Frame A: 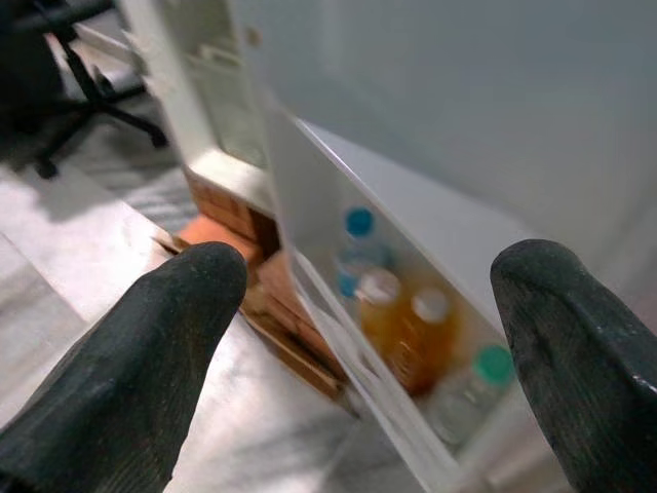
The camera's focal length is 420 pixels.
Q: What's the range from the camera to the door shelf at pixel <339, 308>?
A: Looks like 20 inches.
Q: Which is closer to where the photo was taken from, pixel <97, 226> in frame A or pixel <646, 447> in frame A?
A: Looks like pixel <646, 447> in frame A.
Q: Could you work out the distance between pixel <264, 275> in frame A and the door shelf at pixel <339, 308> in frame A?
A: They're about 13 inches apart.
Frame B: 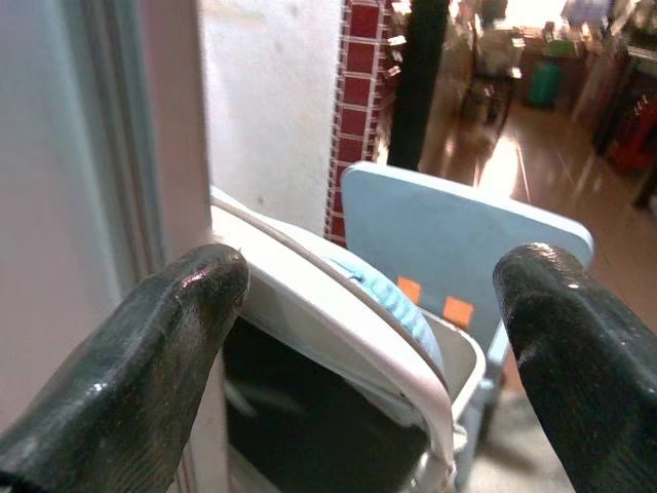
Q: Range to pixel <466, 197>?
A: I'd estimate 23 inches.
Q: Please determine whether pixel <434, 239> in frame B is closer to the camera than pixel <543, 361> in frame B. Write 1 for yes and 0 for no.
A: 0
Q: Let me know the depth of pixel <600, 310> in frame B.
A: Close to 3 inches.
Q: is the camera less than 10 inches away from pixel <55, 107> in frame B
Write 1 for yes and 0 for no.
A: 1
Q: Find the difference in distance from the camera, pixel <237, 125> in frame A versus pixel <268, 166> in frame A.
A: It's 15 inches farther away.
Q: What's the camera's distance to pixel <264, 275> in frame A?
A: Close to 31 inches.
